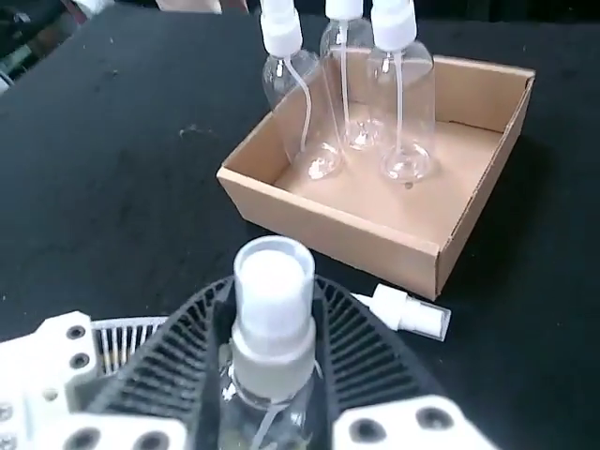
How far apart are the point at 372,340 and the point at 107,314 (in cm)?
24.2

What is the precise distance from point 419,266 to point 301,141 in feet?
0.416

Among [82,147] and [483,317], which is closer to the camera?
[483,317]

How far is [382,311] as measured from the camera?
9.17 inches

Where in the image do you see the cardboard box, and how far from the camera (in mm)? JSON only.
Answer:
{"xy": [328, 230], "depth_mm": 253}

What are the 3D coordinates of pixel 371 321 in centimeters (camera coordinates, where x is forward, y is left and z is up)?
(10.6, -1.9, -2.5)

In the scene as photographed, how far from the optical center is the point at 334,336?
0.103 m

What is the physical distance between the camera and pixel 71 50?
1.679ft

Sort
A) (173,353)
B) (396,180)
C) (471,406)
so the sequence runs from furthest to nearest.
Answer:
(396,180) → (471,406) → (173,353)

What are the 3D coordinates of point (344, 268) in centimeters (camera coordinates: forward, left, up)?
(27.2, -3.3, -3.0)

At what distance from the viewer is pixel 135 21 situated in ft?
1.688

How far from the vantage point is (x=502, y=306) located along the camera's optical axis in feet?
0.765

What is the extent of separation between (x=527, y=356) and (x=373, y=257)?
9.2cm

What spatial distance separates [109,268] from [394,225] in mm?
207

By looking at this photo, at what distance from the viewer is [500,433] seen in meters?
0.201

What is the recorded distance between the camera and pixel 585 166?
269 mm

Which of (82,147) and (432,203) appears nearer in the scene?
(432,203)

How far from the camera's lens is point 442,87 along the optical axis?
305mm
